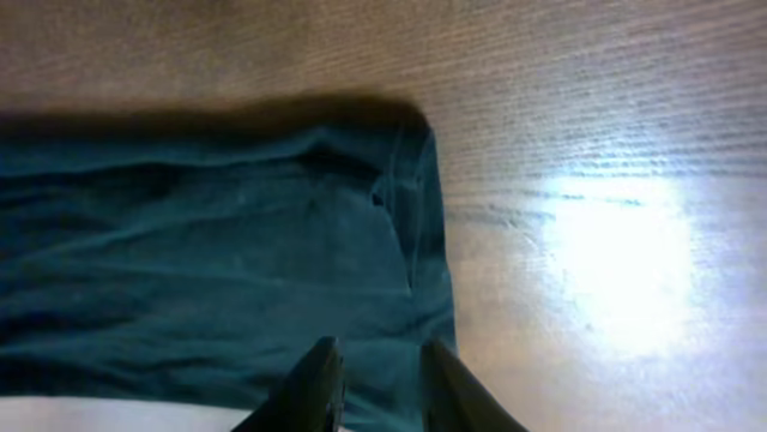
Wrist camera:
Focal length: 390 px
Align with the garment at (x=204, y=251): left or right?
Left.
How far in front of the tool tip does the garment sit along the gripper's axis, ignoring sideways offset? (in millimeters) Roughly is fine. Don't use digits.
Ninety millimetres.
